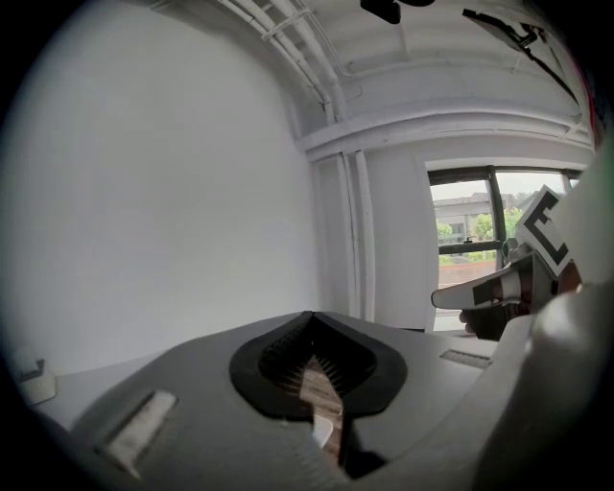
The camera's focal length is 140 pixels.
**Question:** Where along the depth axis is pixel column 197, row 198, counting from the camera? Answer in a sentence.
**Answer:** Pixel column 197, row 198 sits about 50.3 cm away.

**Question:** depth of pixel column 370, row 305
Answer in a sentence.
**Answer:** It's roughly 119.8 cm from the lens.

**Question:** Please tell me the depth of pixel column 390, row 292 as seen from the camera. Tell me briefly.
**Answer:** Looks like 124.5 cm.

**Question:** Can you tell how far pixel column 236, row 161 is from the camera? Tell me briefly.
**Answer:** 66.9 cm from the camera.

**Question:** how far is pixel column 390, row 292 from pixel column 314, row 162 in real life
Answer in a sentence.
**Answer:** I'd say 157.2 cm.

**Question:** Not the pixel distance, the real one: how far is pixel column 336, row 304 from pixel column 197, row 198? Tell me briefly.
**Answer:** Straight line: 157.3 cm.

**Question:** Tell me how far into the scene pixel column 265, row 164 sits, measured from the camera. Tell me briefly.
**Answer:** Depth: 85.4 cm.

